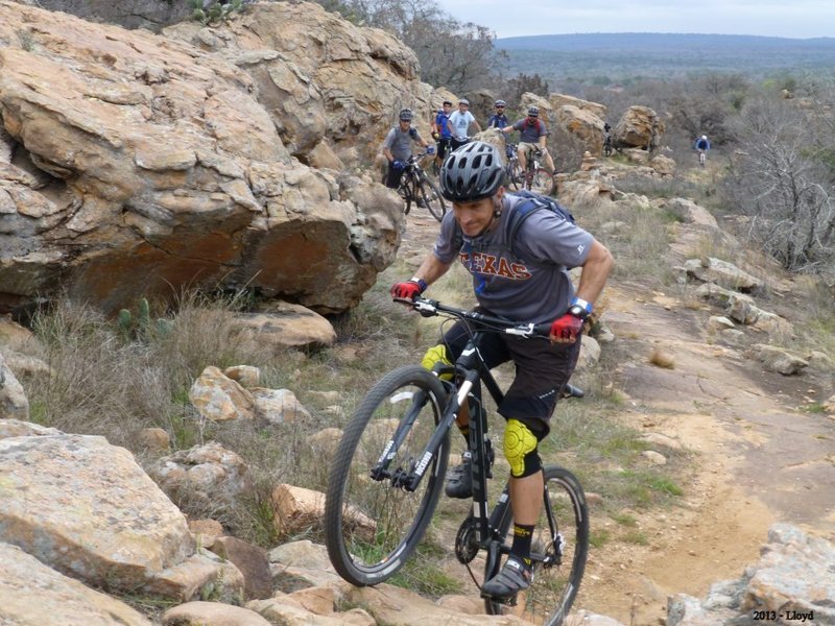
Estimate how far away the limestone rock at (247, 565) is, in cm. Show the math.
Edge pixels: (223, 536), (269, 596)
Real size ~ 26.9 cm
Size in pixels = sqrt((269 - 223)**2 + (596 - 536)**2) = 76 px
Focal length ~ 990 px
Depth = focal length * real size / size in pixels = 990 * 26.9 / 76 = 350.4 cm
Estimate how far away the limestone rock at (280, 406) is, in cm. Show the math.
Edge pixels: (255, 409), (308, 411)
Real size ~ 31.5 cm
Size in pixels = sqrt((308 - 255)**2 + (411 - 409)**2) = 53 px
Depth = focal length * real size / size in pixels = 990 * 31.5 / 53 = 588.4 cm
